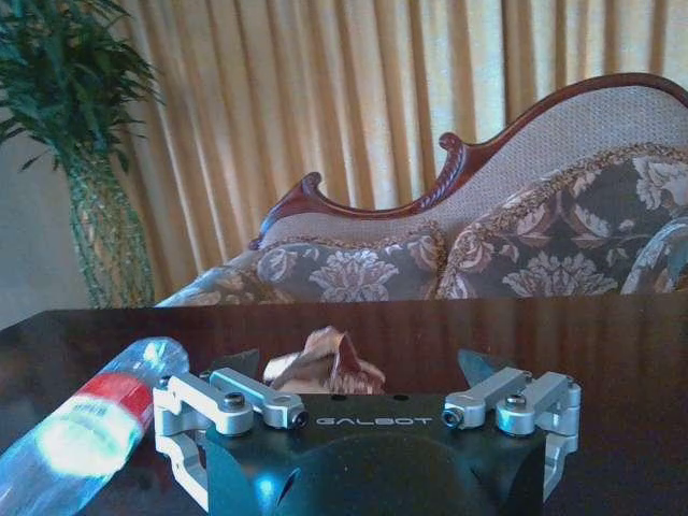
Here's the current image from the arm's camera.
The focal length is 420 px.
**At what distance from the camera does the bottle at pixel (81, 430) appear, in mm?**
280 millimeters

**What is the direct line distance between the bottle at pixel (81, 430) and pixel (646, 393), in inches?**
16 inches

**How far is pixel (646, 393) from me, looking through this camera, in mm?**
302 millimeters

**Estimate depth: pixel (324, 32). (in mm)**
2073 millimeters

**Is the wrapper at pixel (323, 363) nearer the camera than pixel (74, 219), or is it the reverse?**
The wrapper at pixel (323, 363)

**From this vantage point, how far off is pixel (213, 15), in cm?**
219 centimeters

